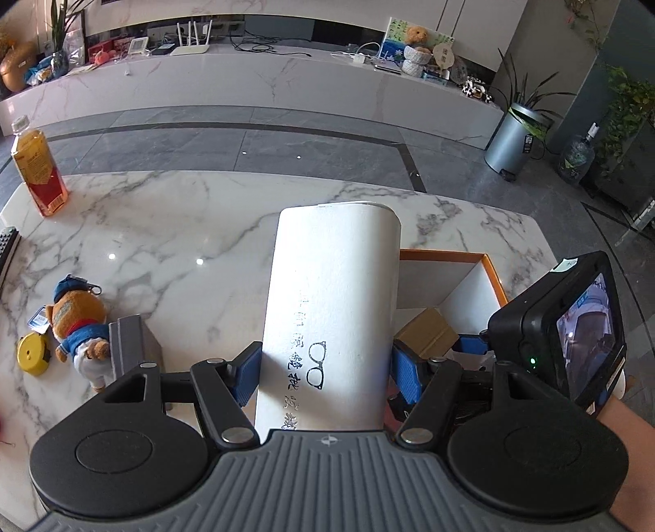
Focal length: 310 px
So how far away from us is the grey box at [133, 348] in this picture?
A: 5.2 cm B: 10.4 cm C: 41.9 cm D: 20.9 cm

D: 20.9 cm

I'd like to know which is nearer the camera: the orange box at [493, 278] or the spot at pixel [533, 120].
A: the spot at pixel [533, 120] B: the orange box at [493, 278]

B: the orange box at [493, 278]

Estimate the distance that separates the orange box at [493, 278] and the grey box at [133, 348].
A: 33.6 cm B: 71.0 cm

A: 33.6 cm

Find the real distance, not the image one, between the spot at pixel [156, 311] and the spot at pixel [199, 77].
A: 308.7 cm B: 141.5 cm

B: 141.5 cm

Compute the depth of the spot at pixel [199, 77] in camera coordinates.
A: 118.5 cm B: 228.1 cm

A: 118.5 cm

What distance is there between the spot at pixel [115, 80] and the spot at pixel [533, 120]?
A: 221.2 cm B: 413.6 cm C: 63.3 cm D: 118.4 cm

A: 221.2 cm

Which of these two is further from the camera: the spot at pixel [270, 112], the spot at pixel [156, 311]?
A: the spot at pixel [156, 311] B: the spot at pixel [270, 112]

B: the spot at pixel [270, 112]

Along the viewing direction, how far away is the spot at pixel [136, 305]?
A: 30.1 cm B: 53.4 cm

A: 30.1 cm

